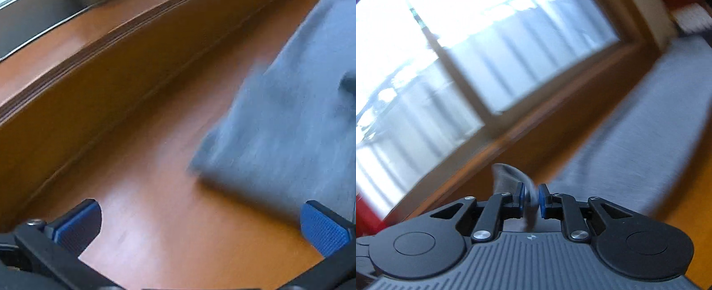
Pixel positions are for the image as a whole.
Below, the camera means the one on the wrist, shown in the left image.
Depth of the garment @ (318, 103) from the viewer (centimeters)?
The camera is separated from the garment @ (318, 103) by 30.8 cm.
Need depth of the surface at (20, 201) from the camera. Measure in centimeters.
Looking through the camera, the surface at (20, 201) is about 27.7 cm away.
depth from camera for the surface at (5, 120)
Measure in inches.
The surface at (5, 120) sits 9.2 in from the camera.
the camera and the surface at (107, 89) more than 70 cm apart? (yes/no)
no
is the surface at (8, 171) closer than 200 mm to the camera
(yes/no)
no
